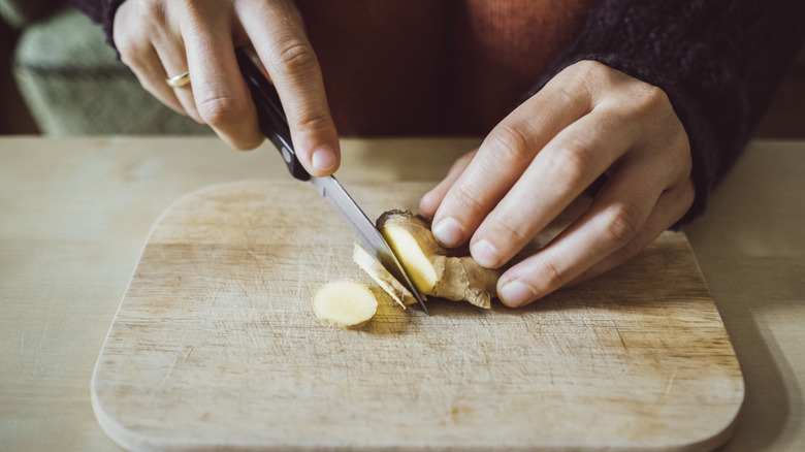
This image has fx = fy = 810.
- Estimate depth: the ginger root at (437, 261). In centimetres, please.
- around 32.7 centimetres
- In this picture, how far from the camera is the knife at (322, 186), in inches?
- around 14.2 inches
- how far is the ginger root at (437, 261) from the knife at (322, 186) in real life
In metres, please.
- around 0.068 metres
